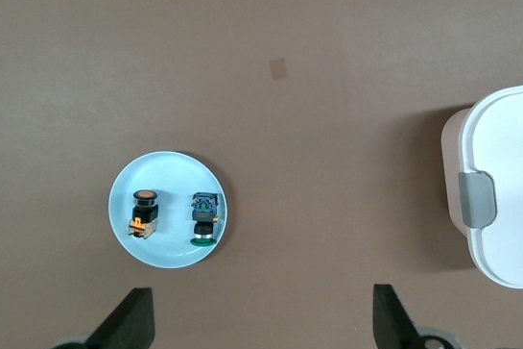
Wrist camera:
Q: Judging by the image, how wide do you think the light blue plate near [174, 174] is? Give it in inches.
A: Roughly 7.2 inches.
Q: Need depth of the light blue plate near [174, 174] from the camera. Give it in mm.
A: 578 millimeters from the camera.
